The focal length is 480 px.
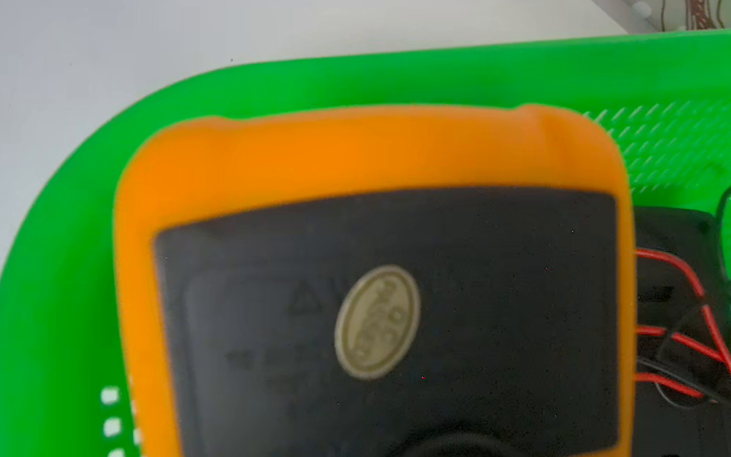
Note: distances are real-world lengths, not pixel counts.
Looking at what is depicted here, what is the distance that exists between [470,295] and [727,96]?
0.168 m

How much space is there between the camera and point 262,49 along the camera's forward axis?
0.248m

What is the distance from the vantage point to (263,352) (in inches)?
2.26

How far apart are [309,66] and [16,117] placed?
0.522ft

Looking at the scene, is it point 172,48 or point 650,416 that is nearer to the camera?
point 650,416

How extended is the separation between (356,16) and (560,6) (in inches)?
4.74

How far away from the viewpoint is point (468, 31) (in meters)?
0.265

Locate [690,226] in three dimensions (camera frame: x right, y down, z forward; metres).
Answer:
(0.143, -0.001, 0.195)

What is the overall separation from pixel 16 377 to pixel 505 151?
113 millimetres

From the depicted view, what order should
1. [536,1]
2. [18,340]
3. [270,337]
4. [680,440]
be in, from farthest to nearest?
1. [536,1]
2. [680,440]
3. [18,340]
4. [270,337]

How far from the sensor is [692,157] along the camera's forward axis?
203 millimetres

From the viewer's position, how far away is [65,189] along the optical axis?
4.84 inches

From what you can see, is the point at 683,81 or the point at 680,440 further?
the point at 680,440

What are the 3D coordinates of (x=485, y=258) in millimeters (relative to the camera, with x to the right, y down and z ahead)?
(15, 4, 59)

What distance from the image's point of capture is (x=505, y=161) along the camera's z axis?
0.060m

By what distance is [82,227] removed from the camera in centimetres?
12.3

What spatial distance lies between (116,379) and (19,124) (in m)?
0.148

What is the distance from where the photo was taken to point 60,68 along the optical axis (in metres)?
0.234

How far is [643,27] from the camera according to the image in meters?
0.308

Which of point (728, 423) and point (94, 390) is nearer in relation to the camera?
point (94, 390)

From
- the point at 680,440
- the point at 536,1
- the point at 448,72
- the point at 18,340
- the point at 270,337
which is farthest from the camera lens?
the point at 536,1

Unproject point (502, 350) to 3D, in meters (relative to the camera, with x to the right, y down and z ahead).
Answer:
(0.018, 0.015, 0.059)

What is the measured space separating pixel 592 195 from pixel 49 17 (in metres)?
0.260
